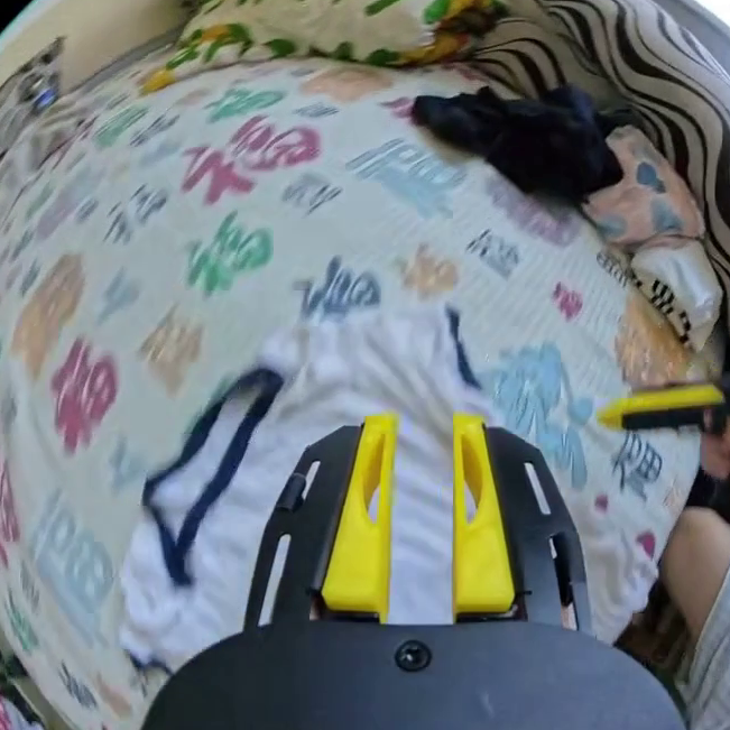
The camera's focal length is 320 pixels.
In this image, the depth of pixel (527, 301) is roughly 37.9 cm.
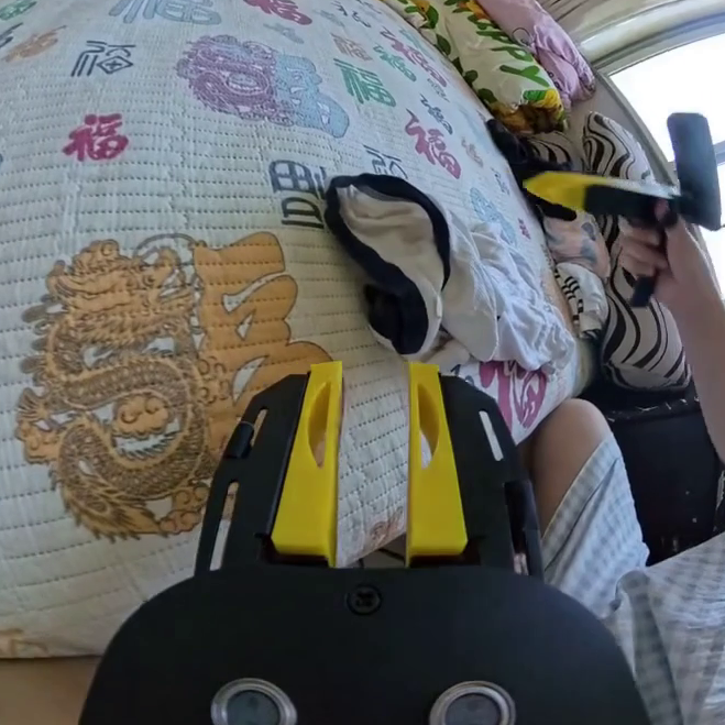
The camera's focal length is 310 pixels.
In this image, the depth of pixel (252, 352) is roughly 19.4 cm.
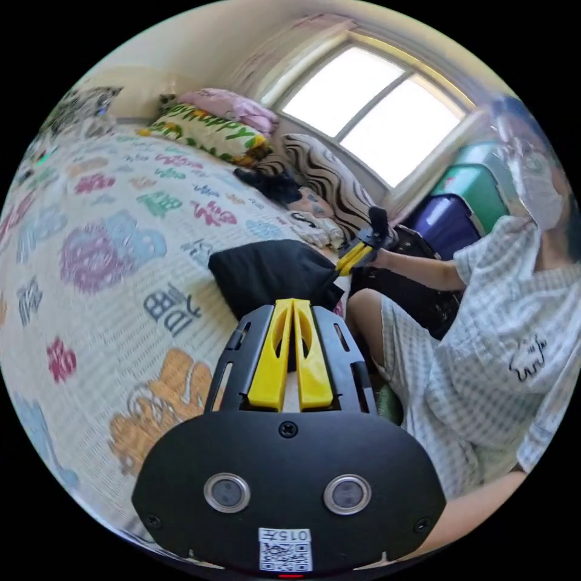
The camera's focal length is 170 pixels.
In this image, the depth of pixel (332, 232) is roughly 77.7 cm.
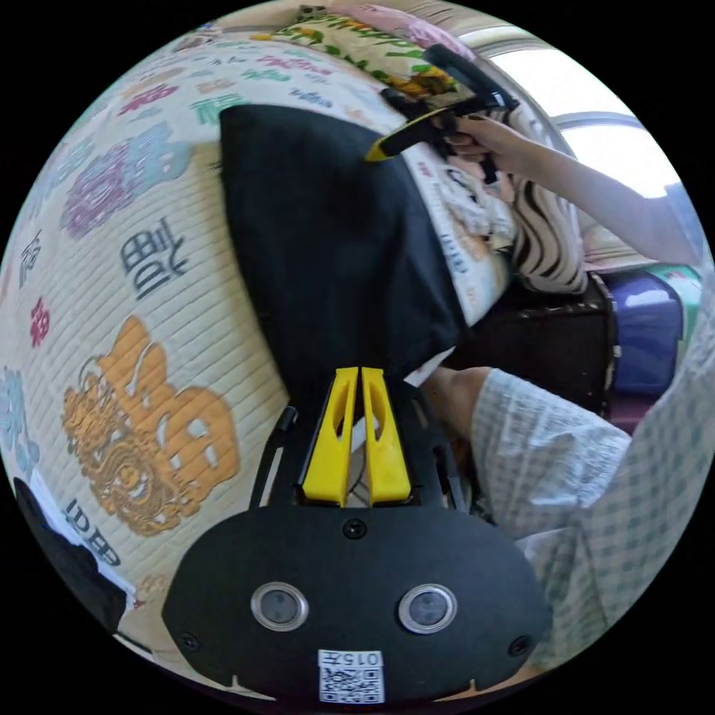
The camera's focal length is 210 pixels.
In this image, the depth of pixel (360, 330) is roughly 24.0 cm.
